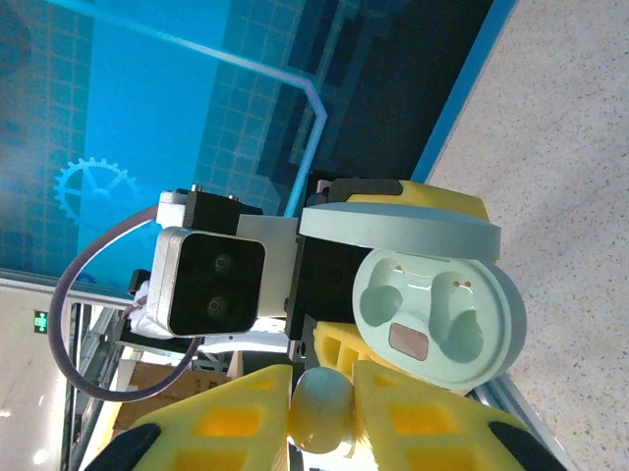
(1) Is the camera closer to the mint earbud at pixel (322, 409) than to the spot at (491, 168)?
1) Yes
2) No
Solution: 1
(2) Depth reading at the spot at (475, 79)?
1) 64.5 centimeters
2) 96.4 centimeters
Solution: 1
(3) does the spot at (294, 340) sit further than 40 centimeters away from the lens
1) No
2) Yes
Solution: 1
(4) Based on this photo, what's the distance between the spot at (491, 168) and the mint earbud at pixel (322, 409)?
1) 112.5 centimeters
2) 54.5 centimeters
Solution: 2
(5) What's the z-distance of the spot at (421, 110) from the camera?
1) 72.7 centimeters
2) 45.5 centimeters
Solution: 1
